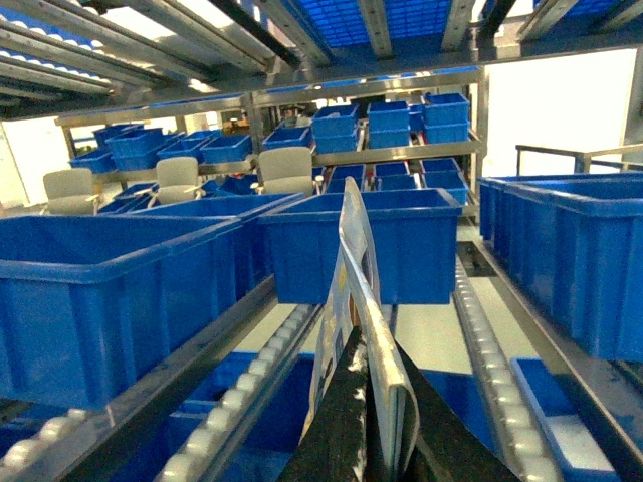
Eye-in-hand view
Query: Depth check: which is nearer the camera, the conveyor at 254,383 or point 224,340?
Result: The conveyor at 254,383, it seems.
